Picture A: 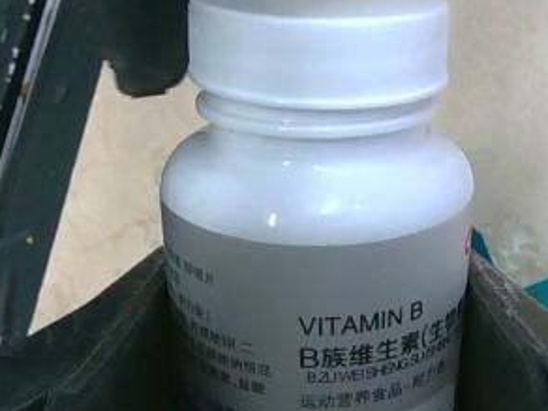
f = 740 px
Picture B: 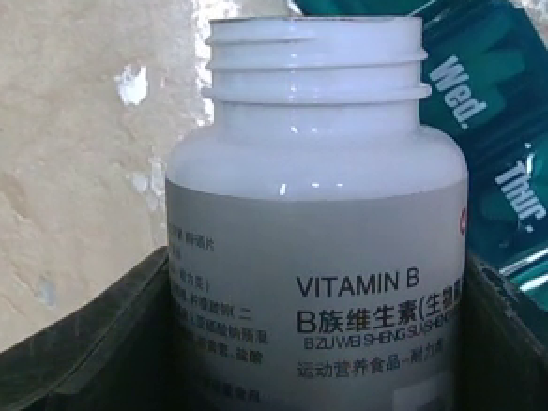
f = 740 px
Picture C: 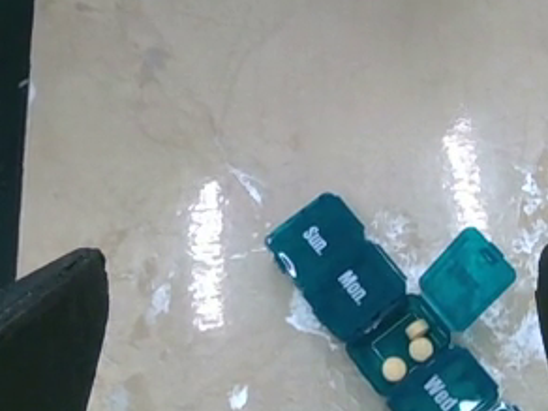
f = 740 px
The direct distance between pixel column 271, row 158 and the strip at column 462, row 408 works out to 0.151 m.
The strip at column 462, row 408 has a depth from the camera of 0.289 m.
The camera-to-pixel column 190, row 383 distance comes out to 0.337 m.
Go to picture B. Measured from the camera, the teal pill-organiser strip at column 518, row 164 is 0.159 m away.
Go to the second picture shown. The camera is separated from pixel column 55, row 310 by 0.224 m.
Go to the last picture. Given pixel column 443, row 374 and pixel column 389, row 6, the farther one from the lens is pixel column 389, row 6.
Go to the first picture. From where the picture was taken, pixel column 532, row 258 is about 0.274 m away.
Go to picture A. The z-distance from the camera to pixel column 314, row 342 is 0.104 m.
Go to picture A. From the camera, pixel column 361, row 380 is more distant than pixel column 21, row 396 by 0.028 m.
